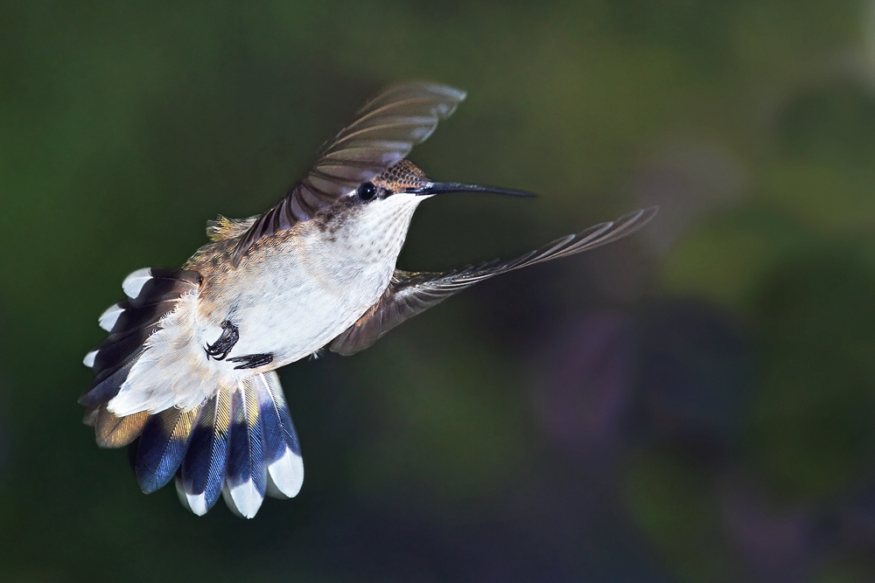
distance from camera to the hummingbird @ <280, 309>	17.5 centimetres
